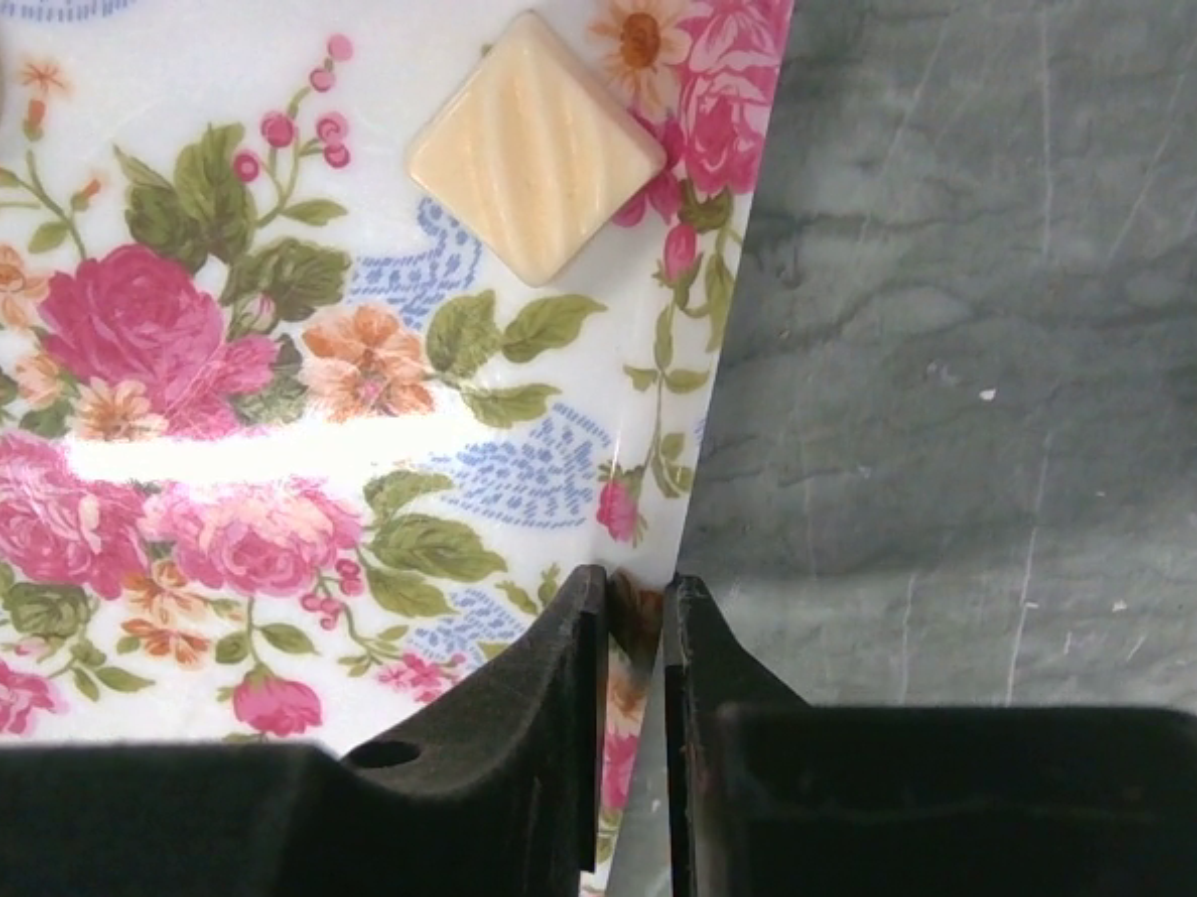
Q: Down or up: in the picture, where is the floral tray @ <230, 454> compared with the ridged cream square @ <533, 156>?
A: down
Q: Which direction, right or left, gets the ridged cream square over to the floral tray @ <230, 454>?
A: left
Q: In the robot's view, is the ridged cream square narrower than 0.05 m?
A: yep
